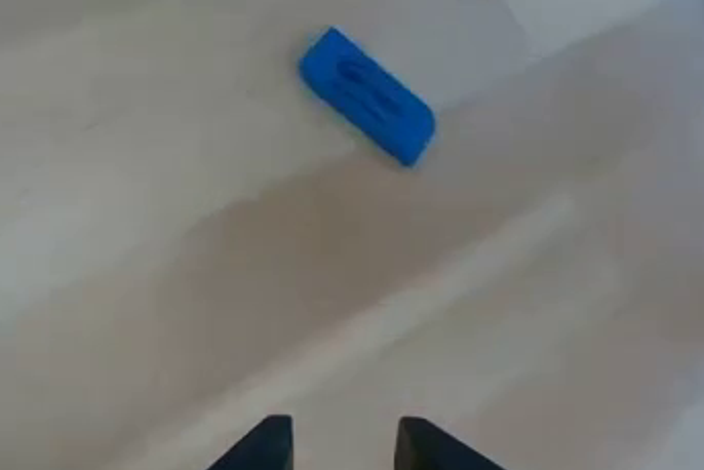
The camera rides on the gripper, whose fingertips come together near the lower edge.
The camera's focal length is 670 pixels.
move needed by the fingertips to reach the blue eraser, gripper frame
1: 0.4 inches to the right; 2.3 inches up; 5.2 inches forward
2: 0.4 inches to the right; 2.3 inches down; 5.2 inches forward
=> 1: 0.4 inches to the right; 2.3 inches up; 5.2 inches forward
